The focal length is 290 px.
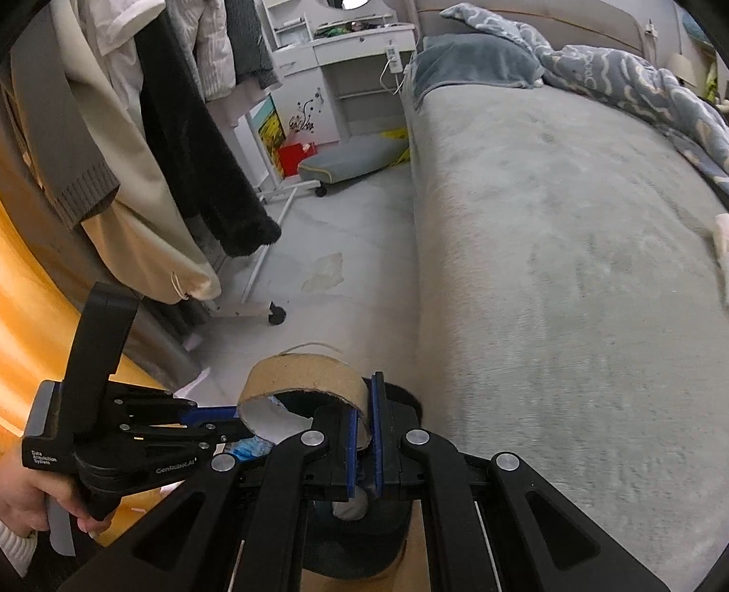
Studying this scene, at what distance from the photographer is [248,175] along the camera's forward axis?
1.13m

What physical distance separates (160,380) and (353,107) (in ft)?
5.43

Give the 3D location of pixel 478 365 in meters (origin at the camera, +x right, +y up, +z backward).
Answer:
(0.065, -0.039, -0.155)

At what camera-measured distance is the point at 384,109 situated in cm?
146.2

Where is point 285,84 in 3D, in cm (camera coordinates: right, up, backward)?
(-40.0, 107.6, -115.4)

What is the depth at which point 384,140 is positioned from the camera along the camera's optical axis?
4.098 ft

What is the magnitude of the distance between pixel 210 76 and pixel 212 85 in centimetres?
3.4

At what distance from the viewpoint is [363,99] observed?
1416 millimetres

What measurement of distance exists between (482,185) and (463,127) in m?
0.20

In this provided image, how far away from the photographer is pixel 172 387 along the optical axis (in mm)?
636

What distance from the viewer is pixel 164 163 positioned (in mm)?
368

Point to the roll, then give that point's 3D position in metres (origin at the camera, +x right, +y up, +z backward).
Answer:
[303, 379], at (-0.021, -0.028, -0.093)

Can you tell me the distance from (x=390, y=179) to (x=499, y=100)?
73.1 centimetres

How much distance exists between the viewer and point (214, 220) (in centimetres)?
45.9

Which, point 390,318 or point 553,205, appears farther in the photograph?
point 390,318

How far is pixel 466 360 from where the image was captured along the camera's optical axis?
0.16m

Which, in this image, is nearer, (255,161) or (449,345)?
(449,345)

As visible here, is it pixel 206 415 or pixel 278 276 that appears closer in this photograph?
pixel 206 415
